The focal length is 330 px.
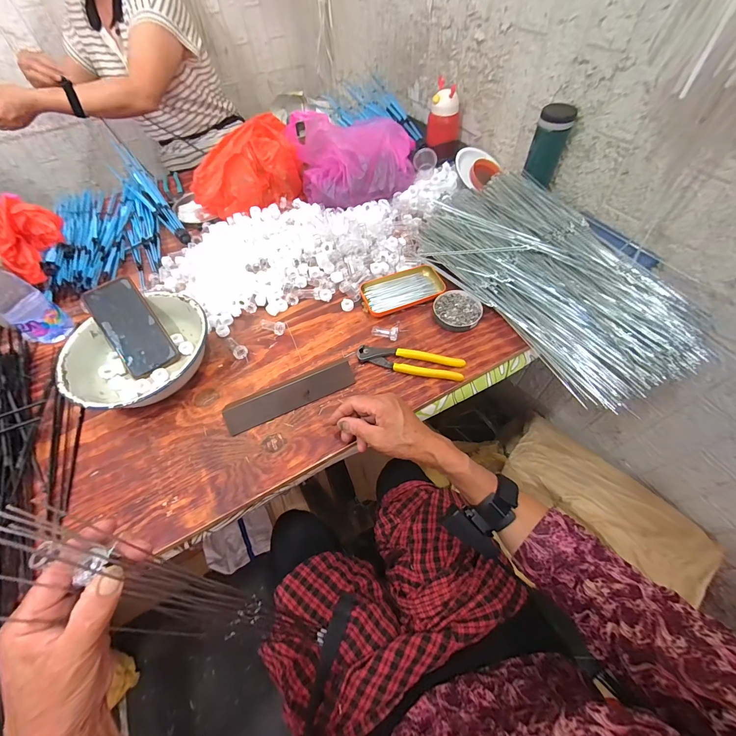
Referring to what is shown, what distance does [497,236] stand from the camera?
0.616m

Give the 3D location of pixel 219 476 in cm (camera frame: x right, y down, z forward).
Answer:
(-20.0, 14.6, 44.8)

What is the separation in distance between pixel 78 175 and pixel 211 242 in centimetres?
118.8

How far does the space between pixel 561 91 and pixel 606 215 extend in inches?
9.47

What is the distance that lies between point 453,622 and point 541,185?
784 millimetres

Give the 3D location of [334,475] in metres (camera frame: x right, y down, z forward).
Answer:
(-0.114, 0.365, 1.126)

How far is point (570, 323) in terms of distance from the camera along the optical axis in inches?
20.86

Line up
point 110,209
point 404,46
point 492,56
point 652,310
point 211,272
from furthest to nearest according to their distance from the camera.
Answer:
point 404,46 → point 110,209 → point 492,56 → point 211,272 → point 652,310

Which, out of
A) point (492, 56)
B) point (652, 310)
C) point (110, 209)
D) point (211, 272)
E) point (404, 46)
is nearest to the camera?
point (652, 310)

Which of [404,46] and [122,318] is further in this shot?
[404,46]

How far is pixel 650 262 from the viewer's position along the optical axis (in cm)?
58.9

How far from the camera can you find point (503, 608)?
1.534 ft

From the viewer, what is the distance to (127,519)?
16.63 inches

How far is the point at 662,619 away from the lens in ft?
0.871

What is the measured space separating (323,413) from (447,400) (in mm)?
193

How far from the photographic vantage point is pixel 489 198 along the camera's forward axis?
2.195 ft

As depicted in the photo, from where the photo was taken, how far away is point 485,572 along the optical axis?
1.622 ft

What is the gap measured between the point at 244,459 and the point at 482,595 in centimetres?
38.7

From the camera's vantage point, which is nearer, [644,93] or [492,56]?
[644,93]

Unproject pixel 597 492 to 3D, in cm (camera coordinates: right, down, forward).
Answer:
(51.0, 27.6, 73.7)

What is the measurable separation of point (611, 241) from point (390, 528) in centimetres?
64.9

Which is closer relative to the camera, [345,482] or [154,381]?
[154,381]

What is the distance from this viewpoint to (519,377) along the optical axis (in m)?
1.128
